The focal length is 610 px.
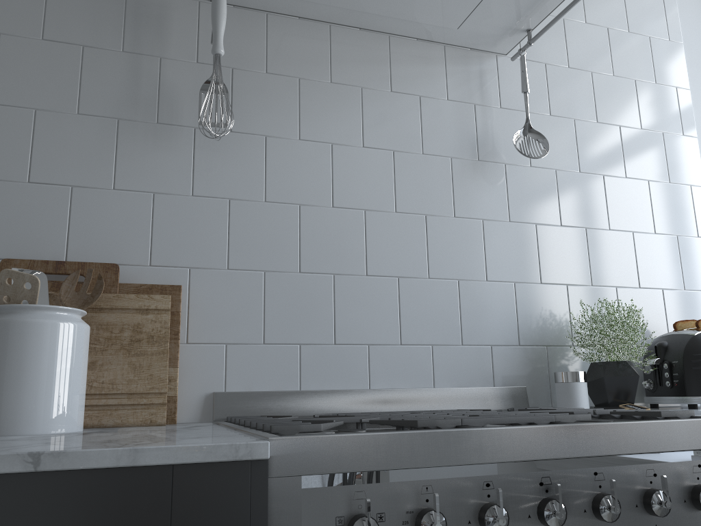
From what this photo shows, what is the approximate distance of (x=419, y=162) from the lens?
159 cm

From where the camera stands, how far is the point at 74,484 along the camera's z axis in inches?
25.5

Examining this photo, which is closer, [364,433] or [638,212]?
[364,433]

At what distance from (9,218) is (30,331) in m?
0.39

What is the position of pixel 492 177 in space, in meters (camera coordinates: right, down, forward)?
(0.39, -0.23, 1.66)

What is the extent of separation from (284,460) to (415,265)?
862 mm

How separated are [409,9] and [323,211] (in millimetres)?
563

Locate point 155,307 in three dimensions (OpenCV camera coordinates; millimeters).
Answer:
(-396, 91, 1229)

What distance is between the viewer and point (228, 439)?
0.76 meters

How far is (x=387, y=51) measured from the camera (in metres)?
1.63

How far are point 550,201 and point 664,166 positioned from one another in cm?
46

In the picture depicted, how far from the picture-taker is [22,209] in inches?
49.6

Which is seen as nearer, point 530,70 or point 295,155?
point 295,155

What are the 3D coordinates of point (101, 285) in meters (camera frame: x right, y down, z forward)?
(-0.47, 0.04, 1.14)

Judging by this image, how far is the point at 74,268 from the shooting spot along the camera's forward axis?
4.04ft

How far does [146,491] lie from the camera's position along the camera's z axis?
669mm

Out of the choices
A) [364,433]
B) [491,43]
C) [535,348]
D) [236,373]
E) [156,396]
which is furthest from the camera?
[491,43]

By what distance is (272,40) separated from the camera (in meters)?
1.53

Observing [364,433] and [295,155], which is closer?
[364,433]

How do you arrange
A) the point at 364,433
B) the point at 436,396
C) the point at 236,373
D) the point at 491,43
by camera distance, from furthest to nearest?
the point at 491,43, the point at 436,396, the point at 236,373, the point at 364,433

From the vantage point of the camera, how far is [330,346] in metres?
1.41

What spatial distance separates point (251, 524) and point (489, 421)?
1.30ft

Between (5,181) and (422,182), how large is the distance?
37.7 inches
